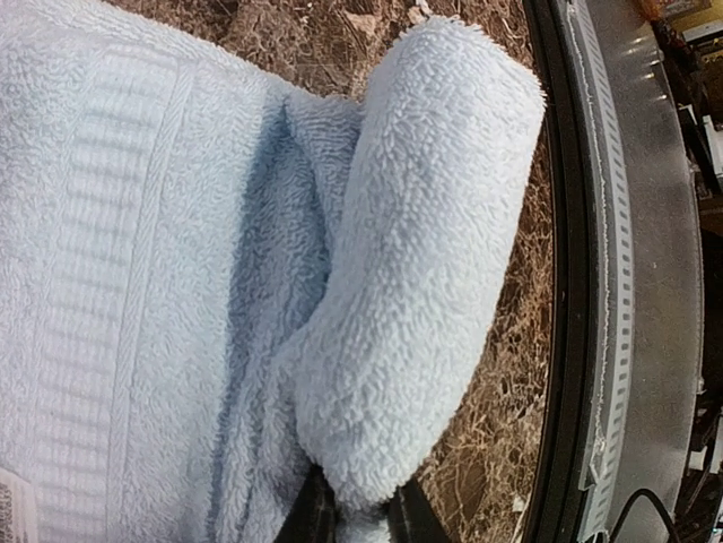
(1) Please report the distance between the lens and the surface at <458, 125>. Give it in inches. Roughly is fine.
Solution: 3 in
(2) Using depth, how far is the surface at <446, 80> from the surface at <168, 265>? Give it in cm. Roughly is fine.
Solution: 7 cm
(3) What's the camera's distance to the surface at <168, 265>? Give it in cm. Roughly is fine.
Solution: 8 cm
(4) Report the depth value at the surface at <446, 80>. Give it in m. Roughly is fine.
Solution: 0.07 m
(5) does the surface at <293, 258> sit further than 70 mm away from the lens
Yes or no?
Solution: Yes
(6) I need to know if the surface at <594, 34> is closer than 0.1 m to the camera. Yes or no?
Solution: No
